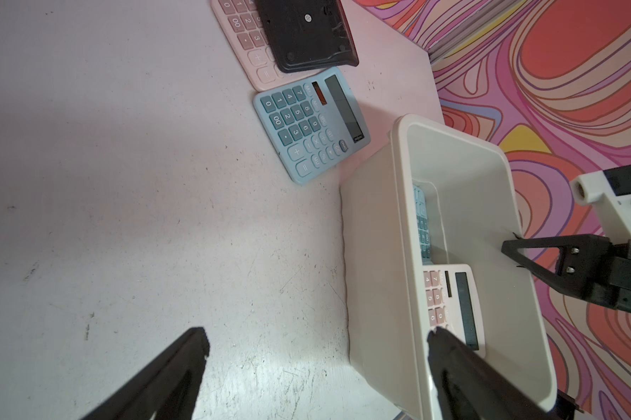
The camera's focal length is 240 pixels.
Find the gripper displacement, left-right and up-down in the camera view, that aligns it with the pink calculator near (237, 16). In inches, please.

Left 3.9 inches, up 6.2 inches.

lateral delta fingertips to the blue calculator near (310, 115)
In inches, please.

Left 0.2 inches.

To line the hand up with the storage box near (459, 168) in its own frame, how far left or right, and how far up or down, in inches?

Right 8.9 inches, down 1.1 inches.

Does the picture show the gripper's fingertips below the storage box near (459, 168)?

Yes.

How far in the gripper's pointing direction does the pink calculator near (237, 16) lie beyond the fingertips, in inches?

About 12.6 inches.

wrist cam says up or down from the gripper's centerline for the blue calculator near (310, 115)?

Up.

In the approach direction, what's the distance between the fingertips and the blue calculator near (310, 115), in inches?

About 11.3 inches.

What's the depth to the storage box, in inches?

About 14.6 inches.

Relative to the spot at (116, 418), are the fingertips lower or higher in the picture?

Higher.

